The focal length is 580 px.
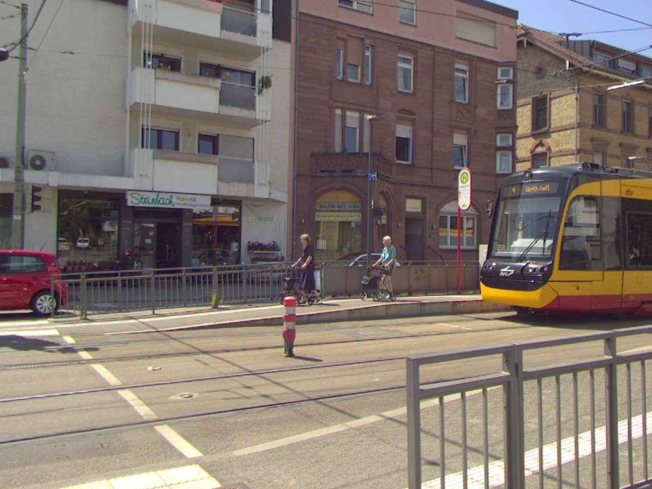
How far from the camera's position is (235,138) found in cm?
2418

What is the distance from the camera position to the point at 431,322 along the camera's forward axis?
11726 millimetres

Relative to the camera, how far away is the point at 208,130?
936 inches

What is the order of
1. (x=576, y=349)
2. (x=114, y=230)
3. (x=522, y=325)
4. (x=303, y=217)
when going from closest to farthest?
(x=576, y=349), (x=522, y=325), (x=114, y=230), (x=303, y=217)

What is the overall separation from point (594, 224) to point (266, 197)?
48.6ft

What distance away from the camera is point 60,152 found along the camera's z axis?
20.7 meters

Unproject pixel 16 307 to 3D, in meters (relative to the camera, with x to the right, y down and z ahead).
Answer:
(-7.32, 1.43, 13.89)

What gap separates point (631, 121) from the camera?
38753mm

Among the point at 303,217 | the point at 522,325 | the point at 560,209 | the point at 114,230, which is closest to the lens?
the point at 522,325

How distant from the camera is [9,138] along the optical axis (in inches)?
782

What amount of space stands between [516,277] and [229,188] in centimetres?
1264

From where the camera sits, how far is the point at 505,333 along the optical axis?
411 inches

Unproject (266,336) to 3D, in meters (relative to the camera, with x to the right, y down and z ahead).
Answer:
(-1.00, 1.49, 9.88)

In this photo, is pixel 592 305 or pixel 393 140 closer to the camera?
pixel 592 305

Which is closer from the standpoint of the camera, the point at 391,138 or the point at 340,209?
the point at 340,209

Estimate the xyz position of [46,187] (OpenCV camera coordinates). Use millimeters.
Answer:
(-9801, -1928, 20448)

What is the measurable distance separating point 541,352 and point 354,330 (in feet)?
10.8

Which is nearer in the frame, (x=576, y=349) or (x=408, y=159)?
(x=576, y=349)

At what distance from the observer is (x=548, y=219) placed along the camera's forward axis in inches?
576

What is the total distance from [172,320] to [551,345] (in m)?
6.74

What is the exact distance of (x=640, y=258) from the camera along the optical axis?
49.3ft

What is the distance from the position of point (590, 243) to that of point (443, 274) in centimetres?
509

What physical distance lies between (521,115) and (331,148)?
19.3 meters
